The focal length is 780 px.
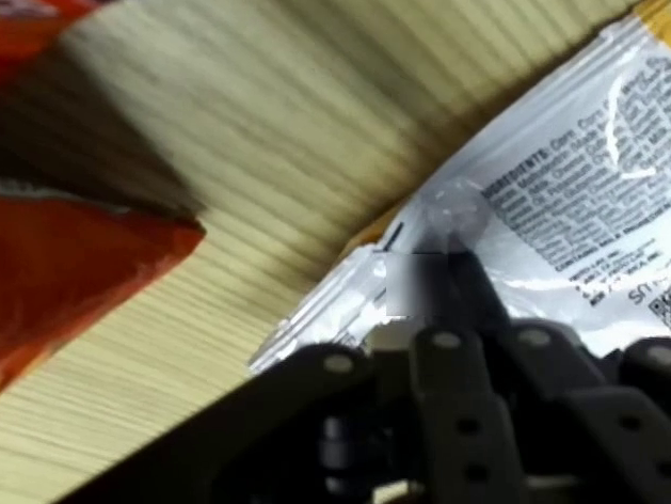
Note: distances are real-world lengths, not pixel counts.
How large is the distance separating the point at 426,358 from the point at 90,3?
0.07 m

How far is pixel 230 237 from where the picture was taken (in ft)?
0.60

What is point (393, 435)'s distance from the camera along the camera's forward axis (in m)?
0.12

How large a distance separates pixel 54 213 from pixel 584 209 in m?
0.11

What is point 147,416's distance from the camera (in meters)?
0.25

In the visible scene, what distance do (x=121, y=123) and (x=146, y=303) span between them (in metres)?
0.06

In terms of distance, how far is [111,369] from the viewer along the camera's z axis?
0.22m

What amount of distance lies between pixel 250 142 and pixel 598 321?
0.10 m

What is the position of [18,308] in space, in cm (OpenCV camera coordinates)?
(-5.2, 0.9, 12.6)

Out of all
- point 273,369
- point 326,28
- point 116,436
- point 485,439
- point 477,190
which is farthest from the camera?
point 116,436

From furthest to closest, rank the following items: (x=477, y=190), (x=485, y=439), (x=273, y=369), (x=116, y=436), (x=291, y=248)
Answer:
(x=116, y=436) → (x=291, y=248) → (x=477, y=190) → (x=273, y=369) → (x=485, y=439)

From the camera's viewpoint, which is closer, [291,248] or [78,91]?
[78,91]

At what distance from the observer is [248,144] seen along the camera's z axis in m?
0.16

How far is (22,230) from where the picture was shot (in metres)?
0.13

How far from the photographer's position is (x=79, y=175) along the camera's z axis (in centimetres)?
16.1

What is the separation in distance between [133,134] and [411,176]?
0.06m

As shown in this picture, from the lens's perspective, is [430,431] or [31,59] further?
[31,59]

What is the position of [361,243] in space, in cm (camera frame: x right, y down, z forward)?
(0.6, -0.2, 17.4)

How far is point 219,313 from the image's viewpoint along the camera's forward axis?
0.21 metres

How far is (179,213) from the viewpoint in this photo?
17.4cm

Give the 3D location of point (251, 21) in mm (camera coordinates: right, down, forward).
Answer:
(-15, -41, 137)

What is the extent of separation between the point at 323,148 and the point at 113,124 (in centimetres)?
4.3

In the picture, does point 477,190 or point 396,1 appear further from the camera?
point 477,190
